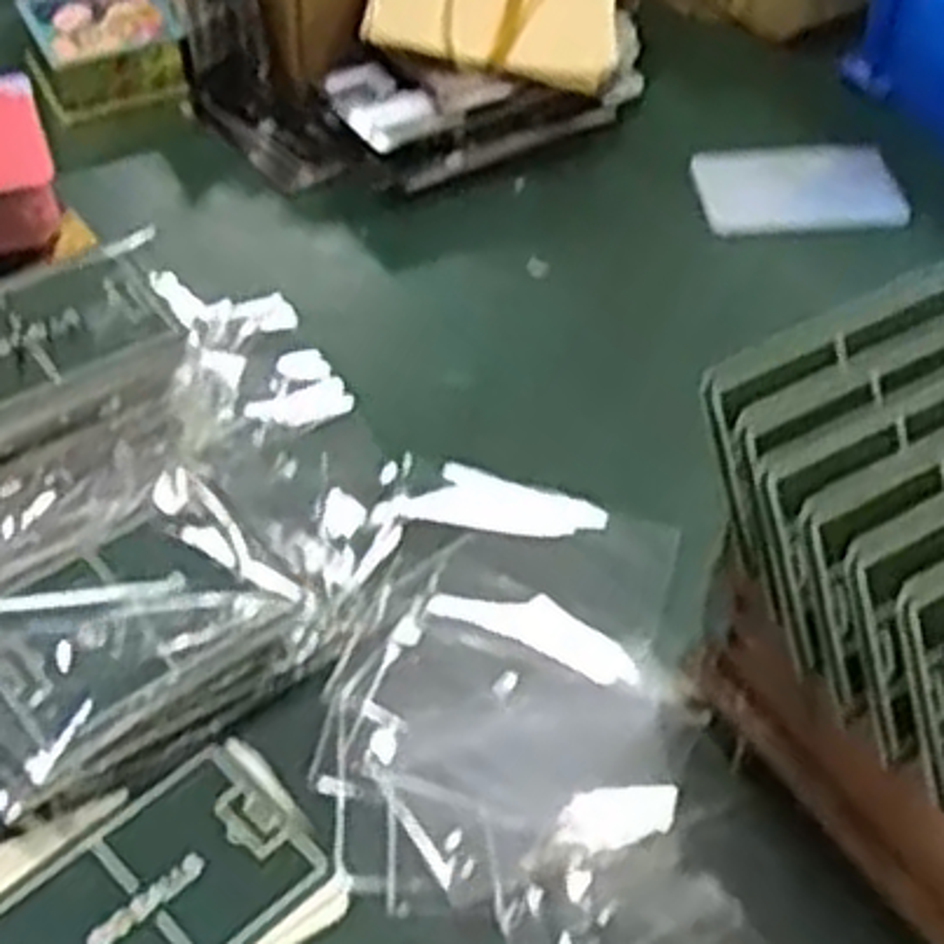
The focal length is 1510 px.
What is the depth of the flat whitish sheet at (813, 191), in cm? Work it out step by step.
Endpoints: (697, 196), (899, 183)
True size ≈ 7.9 cm
Size in the image = sqrt((899 - 697)^2 + (196 - 183)^2) = 202 px
Depth = focal length * true size / size in the image = 1510 * 7.9 / 202 = 59.1 cm
